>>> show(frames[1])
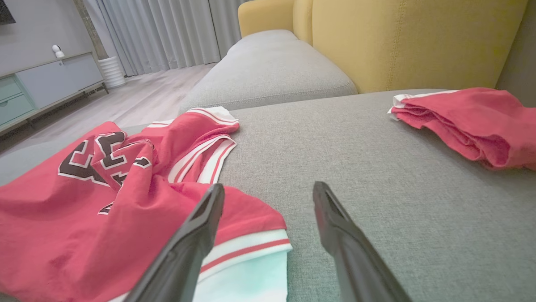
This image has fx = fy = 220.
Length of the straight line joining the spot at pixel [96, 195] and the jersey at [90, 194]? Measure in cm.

0.6 cm

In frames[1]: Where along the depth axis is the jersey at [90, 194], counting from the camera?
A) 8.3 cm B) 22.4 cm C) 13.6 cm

B) 22.4 cm

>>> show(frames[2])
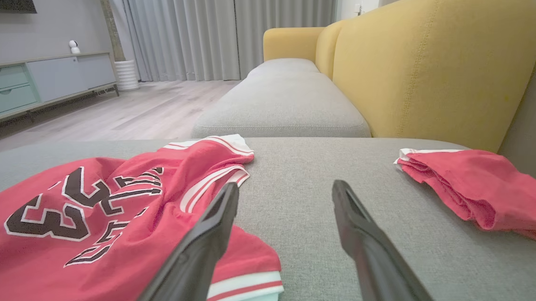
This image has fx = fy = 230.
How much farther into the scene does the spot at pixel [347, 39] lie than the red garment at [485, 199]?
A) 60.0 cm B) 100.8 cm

B) 100.8 cm

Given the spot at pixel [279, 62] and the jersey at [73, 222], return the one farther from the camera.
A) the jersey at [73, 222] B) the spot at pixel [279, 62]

B) the spot at pixel [279, 62]

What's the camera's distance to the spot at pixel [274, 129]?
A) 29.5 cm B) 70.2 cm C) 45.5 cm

B) 70.2 cm

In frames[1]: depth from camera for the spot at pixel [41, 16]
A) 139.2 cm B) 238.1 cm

B) 238.1 cm

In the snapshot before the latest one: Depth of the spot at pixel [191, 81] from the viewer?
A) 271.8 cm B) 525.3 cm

A) 271.8 cm

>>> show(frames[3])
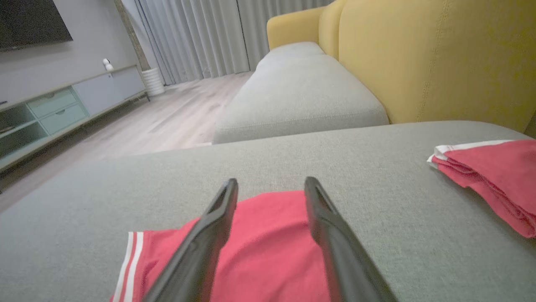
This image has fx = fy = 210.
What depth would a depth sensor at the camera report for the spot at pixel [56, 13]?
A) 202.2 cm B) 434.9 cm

A) 202.2 cm

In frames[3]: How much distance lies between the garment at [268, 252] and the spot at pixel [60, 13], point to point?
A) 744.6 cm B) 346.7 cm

B) 346.7 cm

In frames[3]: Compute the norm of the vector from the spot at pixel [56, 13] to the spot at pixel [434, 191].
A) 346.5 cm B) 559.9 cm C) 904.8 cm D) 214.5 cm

A) 346.5 cm

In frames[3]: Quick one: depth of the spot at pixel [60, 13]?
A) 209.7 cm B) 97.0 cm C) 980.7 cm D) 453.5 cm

A) 209.7 cm

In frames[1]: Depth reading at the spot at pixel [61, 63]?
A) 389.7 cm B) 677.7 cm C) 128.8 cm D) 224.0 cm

D) 224.0 cm

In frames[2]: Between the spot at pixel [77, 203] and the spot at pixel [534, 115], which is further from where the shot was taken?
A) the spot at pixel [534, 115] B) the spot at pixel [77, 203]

A) the spot at pixel [534, 115]

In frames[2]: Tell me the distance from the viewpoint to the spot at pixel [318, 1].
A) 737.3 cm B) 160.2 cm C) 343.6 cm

C) 343.6 cm

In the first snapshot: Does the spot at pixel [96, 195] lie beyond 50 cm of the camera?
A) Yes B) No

B) No

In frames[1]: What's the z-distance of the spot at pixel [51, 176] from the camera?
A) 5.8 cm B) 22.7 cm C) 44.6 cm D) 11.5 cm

B) 22.7 cm

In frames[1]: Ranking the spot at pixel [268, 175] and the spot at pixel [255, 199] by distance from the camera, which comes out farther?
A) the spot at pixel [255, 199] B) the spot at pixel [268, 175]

B) the spot at pixel [268, 175]

